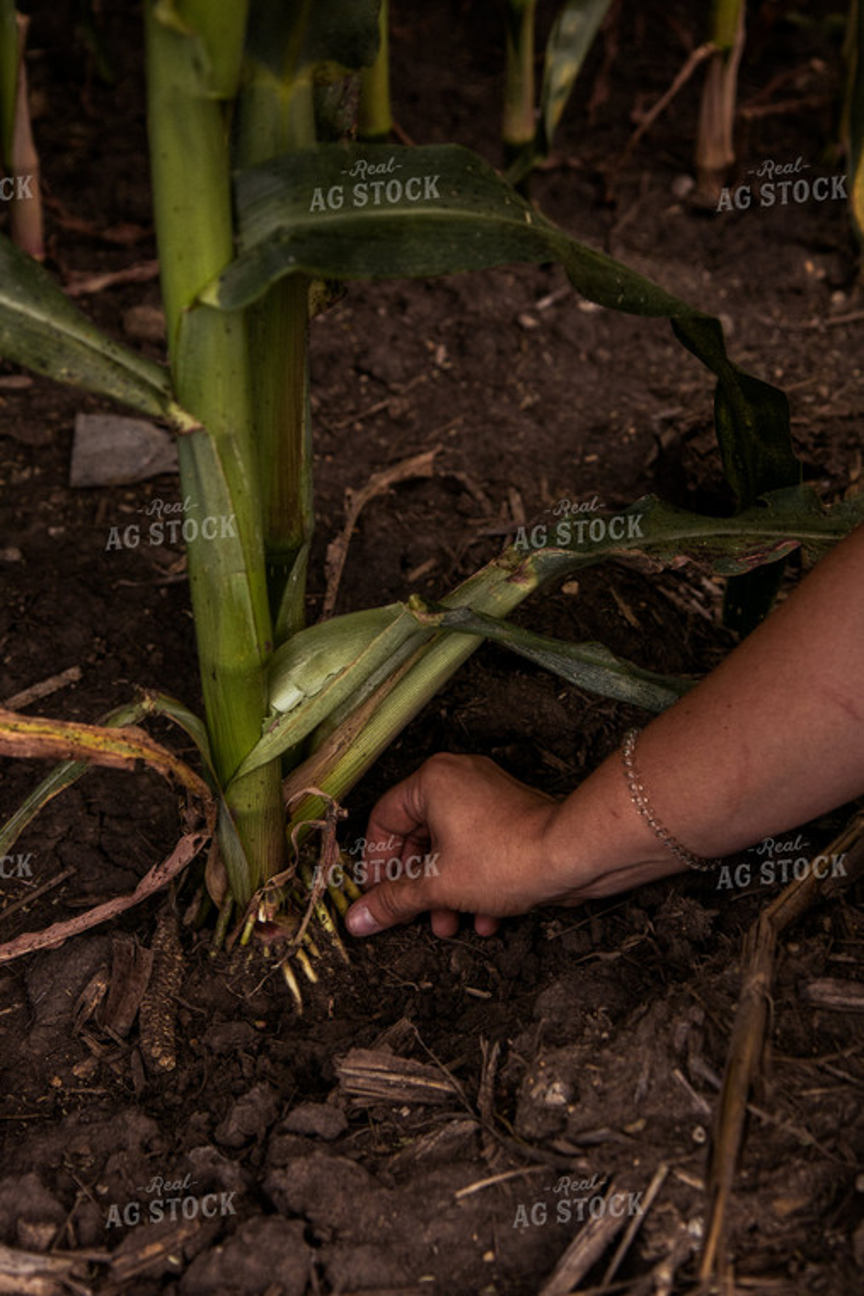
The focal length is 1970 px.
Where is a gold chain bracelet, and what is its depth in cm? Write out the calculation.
Location: (648, 812)
Opposite edges: (621, 746), (701, 872)
Size in the image = sqrt((701 - 621)^2 + (872 - 746)^2) = 149 px
True size: about 6.6 cm
Depth = focal length * true size / size in the image = 1970 * 6.6 / 149 = 87.3 cm
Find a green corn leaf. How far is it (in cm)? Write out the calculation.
Location: (479, 232)
Opposite edges: (259, 166), (786, 422)
Size in the image = sqrt((786 - 259)^2 + (422 - 166)^2) = 586 px
True size: about 24.3 cm
Depth = focal length * true size / size in the image = 1970 * 24.3 / 586 = 81.7 cm
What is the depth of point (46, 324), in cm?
80.3
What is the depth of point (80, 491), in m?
1.248
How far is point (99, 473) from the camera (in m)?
1.254
